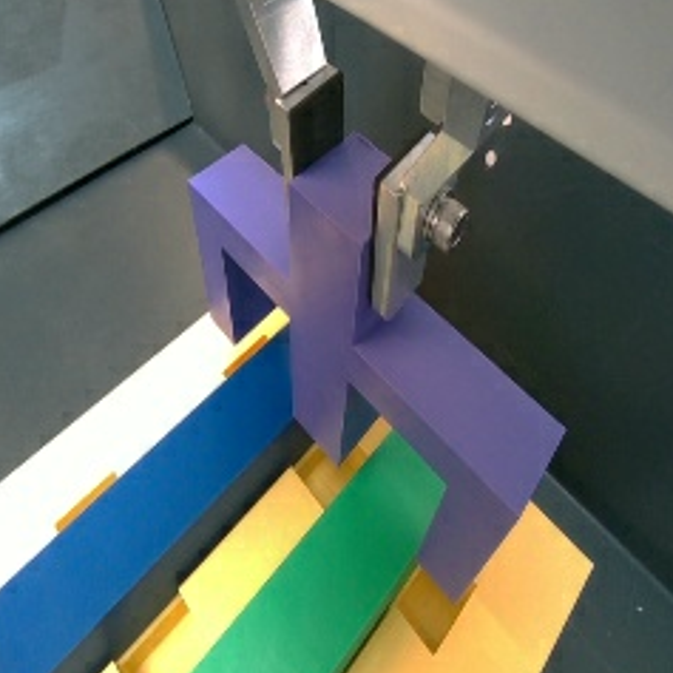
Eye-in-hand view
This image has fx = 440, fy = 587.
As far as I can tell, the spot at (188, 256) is 380 millimeters from the camera.
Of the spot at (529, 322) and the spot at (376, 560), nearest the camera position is the spot at (376, 560).
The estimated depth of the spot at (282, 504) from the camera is 220 millimeters.
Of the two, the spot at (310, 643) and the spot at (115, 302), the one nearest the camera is the spot at (310, 643).
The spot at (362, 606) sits 175 millimeters from the camera.
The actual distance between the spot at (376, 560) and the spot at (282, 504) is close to 57 millimeters.
